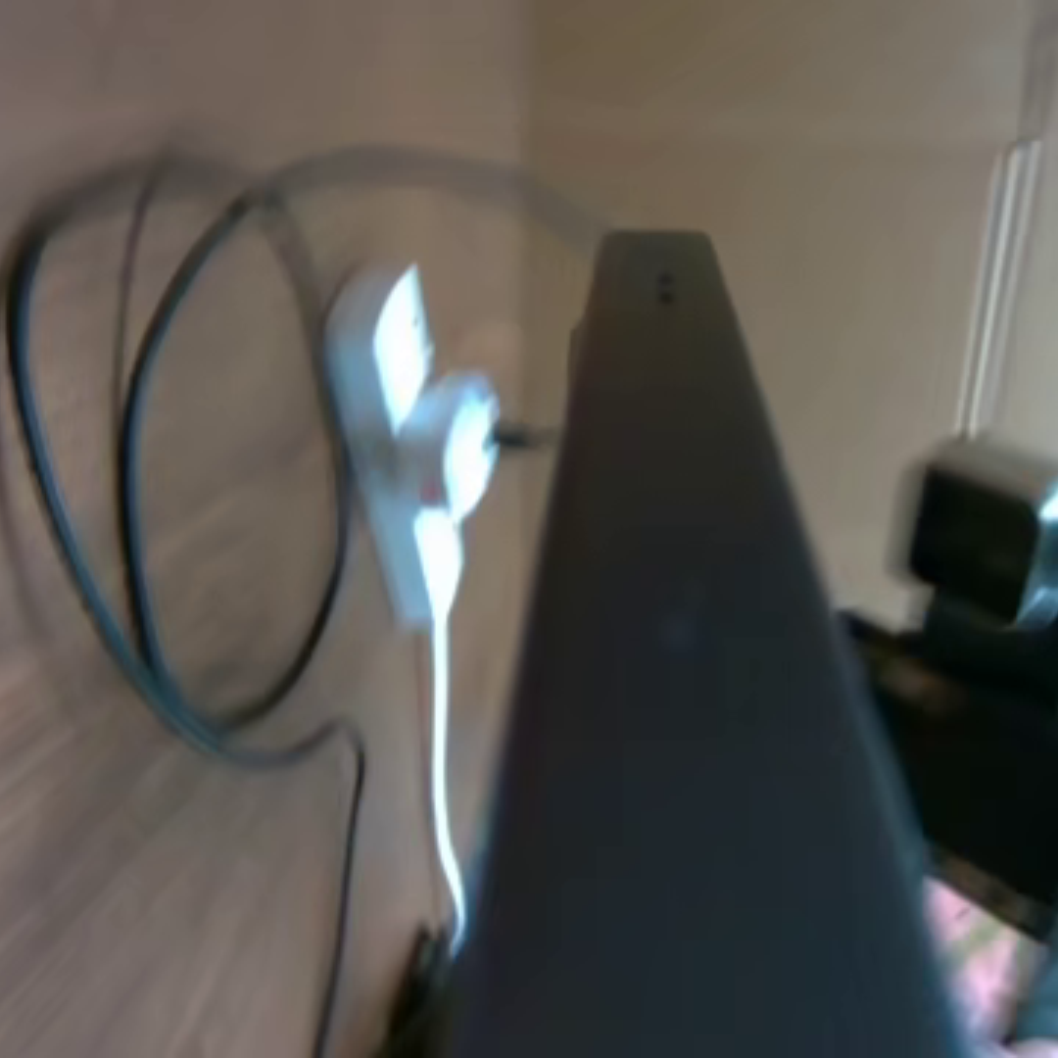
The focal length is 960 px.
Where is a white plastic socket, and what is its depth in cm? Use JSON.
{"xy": [421, 427], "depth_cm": 44.8}
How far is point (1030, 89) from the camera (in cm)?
82.3
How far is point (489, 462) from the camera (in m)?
0.481
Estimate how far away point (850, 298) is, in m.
0.891
